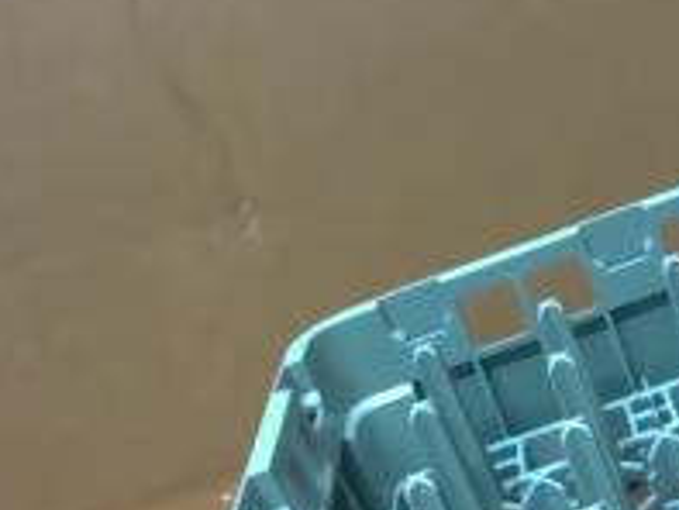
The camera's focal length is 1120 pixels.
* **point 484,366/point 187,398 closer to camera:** point 484,366
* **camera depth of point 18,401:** 0.681m
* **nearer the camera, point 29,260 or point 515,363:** point 515,363
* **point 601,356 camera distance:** 0.494m
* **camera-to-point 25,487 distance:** 0.701m
